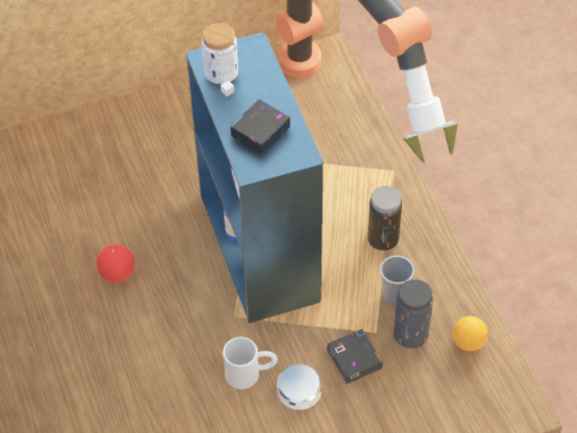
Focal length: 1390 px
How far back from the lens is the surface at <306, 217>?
8.4 ft.
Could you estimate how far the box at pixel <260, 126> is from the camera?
8.1 ft.
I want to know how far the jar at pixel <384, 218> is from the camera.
9.1 ft.
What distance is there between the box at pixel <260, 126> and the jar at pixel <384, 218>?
1.4 ft.
